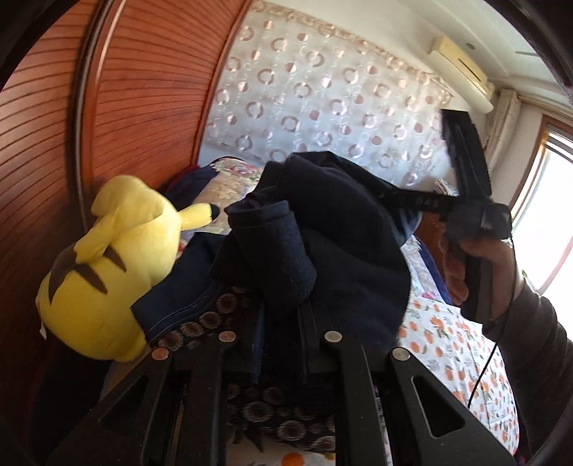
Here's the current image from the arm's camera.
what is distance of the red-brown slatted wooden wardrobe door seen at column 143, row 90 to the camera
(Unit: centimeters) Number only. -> 37.2
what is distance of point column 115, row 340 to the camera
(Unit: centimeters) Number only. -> 25.8
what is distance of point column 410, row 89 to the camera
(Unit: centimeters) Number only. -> 135.2
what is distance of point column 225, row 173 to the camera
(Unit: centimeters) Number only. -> 97.6
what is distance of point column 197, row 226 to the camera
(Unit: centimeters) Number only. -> 52.4
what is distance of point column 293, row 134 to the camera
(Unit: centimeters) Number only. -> 171.4
